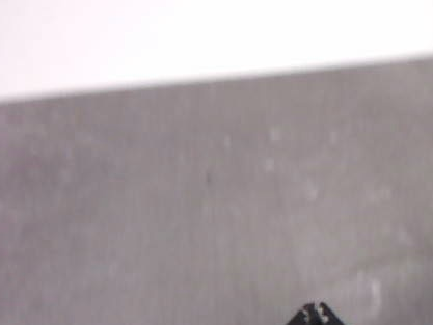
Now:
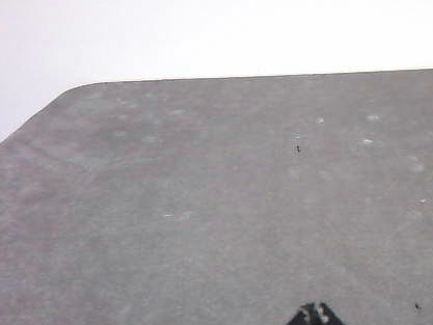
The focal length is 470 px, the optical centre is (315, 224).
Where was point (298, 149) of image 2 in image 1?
[208, 178]
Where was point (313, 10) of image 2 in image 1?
[210, 20]
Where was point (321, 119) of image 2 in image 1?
[228, 140]
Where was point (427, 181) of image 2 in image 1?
[319, 209]
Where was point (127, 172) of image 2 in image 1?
[50, 220]
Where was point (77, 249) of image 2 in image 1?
[21, 314]
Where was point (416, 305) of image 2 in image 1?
out of view
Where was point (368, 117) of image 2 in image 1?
[270, 135]
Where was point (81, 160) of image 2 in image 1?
[3, 208]
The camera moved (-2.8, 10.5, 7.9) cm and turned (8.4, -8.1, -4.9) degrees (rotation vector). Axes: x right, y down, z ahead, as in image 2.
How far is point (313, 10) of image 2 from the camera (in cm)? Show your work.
Match in image 1: (210, 20)
Lens distortion: small
Corrected for the turn = (210, 20) rotated by (-8.4, 8.1, 4.9) degrees = (295, 96)
Parallax in y = 96 - 10 = 86 px
Pixels from centre = 96 - 224 = -128 px
Depth = (focal length · move down - pixels from centre · move ahead) / parallax = (470 · 10.5 - (-128) · 7.9) / 86 = (4935 - (-1011.2)) / 86 = 5946.2 / 86 = 69.1 cm
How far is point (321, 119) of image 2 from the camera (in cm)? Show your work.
Match in image 1: (228, 140)
Lens distortion: small
Corrected for the turn = (228, 140) rotated by (-8.4, 8.1, 4.9) degrees = (301, 206)
Parallax in y = 206 - 119 = 87 px
Pixels from centre = 206 - 224 = -18 px
Depth = (focal length · move down - pixels from centre · move ahead) / parallax = (470 · 10.5 - (-18) · 7.9) / 87 = (4935 - (-142.2)) / 87 = 5077.2 / 87 = 58.4 cm
